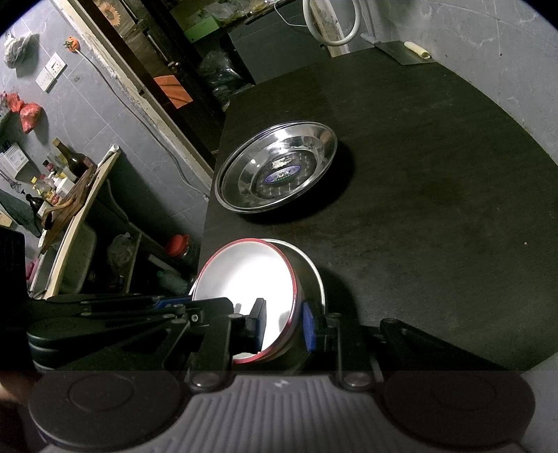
Q1. Checking: how far is the point at (358, 273) from my camera right now? In inches, please. Reply in plain English.
A1. The z-distance from the camera to the point at (358, 273) is 9.0 in.

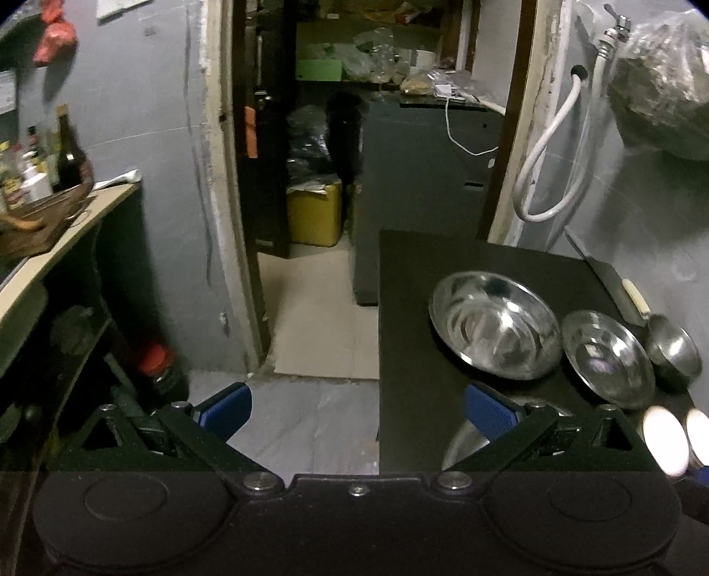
Q2. Checking: how far is the point at (524, 326) from my camera right now? In inches, please. Reply in plain English.
A2. The z-distance from the camera to the point at (524, 326) is 14.9 in.

